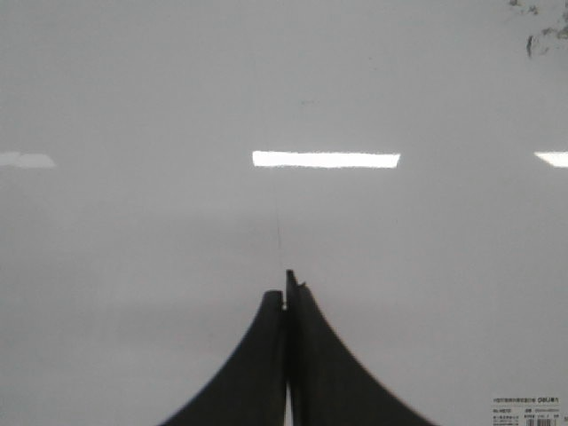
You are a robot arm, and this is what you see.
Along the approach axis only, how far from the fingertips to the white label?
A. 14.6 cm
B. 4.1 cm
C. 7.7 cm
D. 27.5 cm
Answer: A
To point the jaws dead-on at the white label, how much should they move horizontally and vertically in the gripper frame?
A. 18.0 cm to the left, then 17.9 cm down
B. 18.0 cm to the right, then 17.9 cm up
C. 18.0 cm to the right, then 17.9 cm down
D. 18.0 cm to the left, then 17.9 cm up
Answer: C
